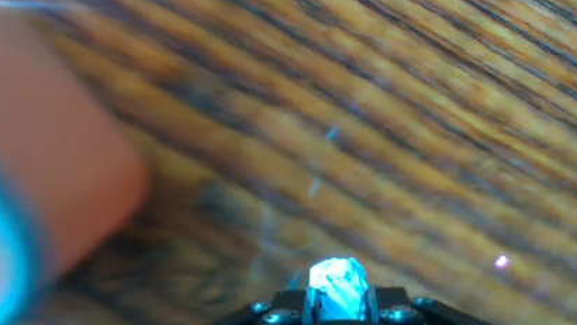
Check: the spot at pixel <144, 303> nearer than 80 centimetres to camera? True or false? true
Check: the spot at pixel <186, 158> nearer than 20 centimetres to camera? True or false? false
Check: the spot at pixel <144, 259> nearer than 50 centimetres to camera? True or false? true
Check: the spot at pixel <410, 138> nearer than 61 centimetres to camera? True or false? true
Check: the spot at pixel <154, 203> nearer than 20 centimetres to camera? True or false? false
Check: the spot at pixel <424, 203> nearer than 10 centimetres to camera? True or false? false
